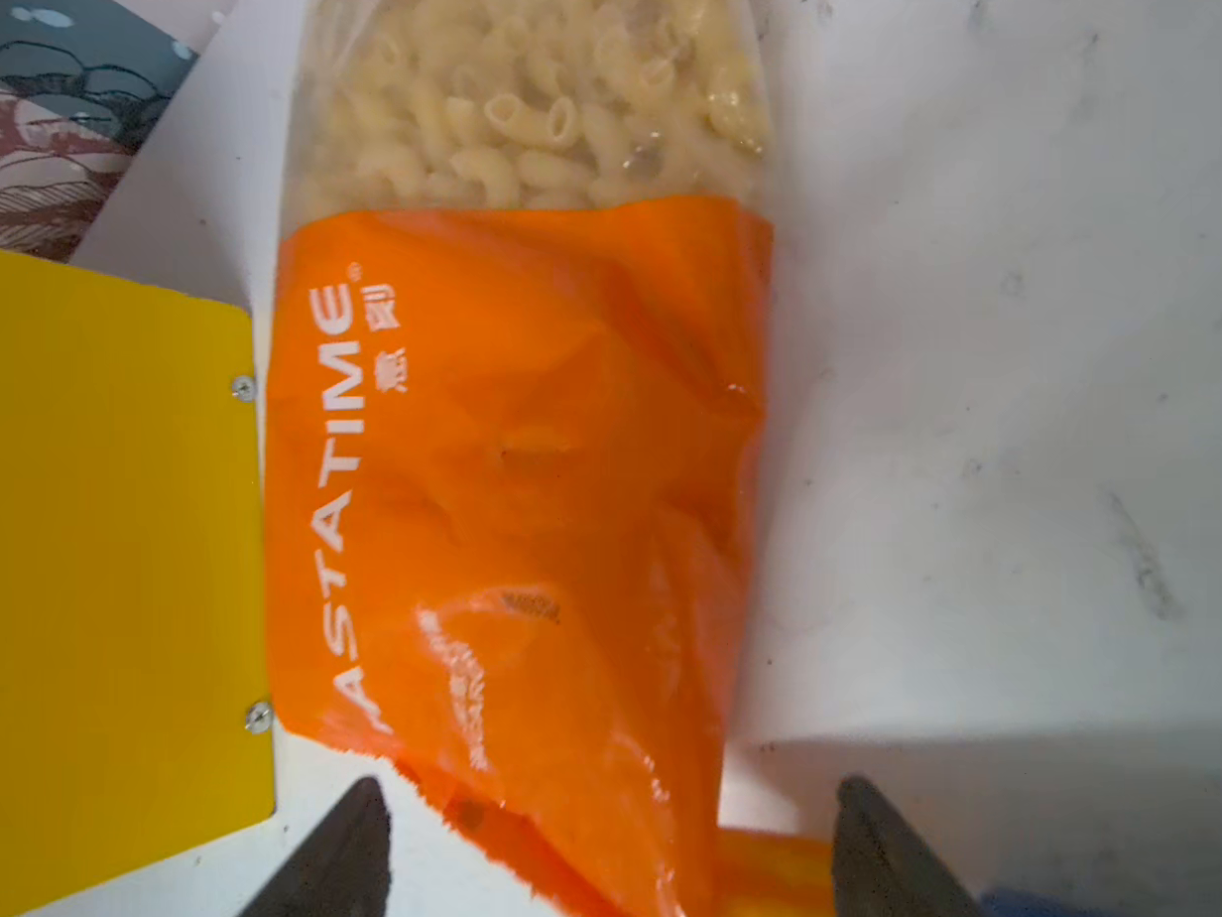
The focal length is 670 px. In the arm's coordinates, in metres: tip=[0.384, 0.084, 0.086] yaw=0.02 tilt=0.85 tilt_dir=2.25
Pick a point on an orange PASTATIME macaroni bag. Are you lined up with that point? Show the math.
Orange PASTATIME macaroni bag: at (514, 382)
Spot straight below the gripper: (788, 709)
Offset right in the picture ≈ -0.042 m
Offset up in the picture ≈ 0.069 m
Picture right, in the arm's axes = (cos(yaw), sin(yaw)) = (cos(0.02), sin(0.02)) = (1.000, 0.020)
Picture up, in the arm's axes = (-sin(yaw), cos(yaw)) = (-0.020, 1.000)
Move = offset right * picture right + offset up * picture up = -0.042 * (1.000, 0.020) + 0.069 * (-0.020, 1.000) = (-0.043, 0.068) m
Target = tip + move = (0.384, 0.084) + (-0.043, 0.068) = (0.341, 0.152) m
Distance to move = sqrt((-0.043)^2 + 0.068^2) = 0.080 m
Lined up (within 0.02 m)? 0.080 >= 0.02, so no
